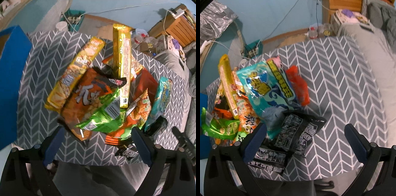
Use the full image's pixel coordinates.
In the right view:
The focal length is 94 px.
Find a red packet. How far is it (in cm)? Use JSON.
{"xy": [298, 85], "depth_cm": 22.5}
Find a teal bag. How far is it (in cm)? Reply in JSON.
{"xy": [268, 91], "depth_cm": 18.6}
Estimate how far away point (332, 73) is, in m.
0.238
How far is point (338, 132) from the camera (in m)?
0.206
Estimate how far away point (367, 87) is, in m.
0.217
